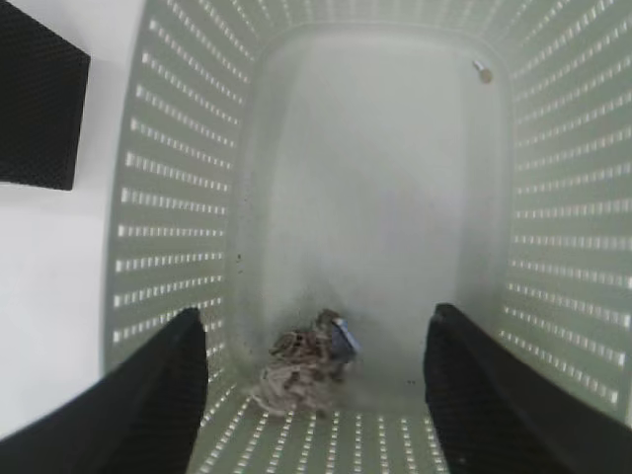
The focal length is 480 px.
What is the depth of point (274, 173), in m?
0.24
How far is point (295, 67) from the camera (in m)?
0.24
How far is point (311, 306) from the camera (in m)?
0.23
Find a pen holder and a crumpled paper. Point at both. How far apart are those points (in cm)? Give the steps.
Pen holder: pixel (35, 109), depth ≈ 21.3 cm
Crumpled paper: pixel (303, 371), depth ≈ 22.1 cm
Offset across the image ≈ 16.6 cm
Depth offset = 22.1 - 21.3 = 0.8 cm
Straight-line distance = √(offset across the image² + depth offset²) = √(16.6² + 0.8²) = 16.6 cm
